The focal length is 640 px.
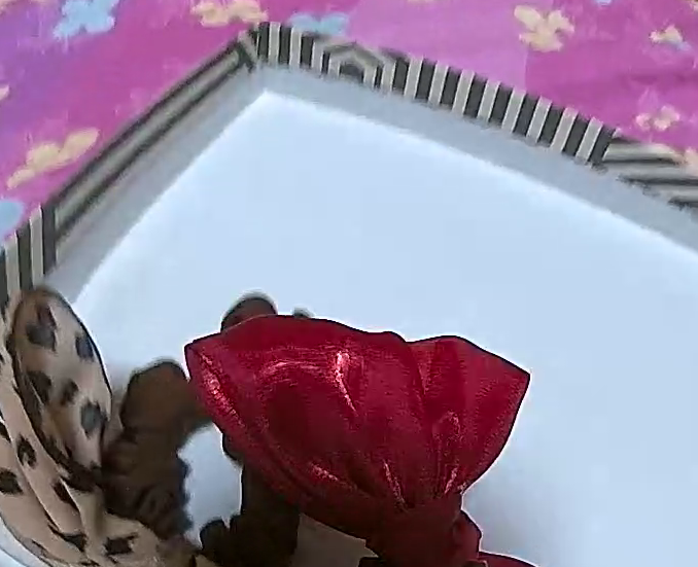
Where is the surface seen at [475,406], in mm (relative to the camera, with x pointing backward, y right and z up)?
(-122, 25, -24)

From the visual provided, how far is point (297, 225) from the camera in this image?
0.725 feet

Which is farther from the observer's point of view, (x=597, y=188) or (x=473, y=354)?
(x=597, y=188)

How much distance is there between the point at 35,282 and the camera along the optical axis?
0.585 feet

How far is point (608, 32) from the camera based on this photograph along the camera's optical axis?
1.136ft

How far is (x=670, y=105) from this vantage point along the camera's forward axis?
31.1 centimetres

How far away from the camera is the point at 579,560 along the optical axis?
0.488ft

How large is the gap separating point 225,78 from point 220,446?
0.148 metres

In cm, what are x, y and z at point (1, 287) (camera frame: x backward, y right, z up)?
(-16.5, -10.0, 0.4)

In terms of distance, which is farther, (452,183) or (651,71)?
(651,71)

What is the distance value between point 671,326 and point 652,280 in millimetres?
21

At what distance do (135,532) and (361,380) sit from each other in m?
0.065

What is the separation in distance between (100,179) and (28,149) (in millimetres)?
90

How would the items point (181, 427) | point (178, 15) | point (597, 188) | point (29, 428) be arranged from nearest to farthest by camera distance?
point (29, 428) < point (181, 427) < point (597, 188) < point (178, 15)

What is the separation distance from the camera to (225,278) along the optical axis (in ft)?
0.671

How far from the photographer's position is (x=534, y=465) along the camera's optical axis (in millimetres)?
167

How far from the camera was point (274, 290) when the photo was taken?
20.2 cm

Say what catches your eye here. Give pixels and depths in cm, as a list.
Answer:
- leopard-print bow (66, 459): 12.4 cm
- red satin bow (359, 433): 11.0 cm
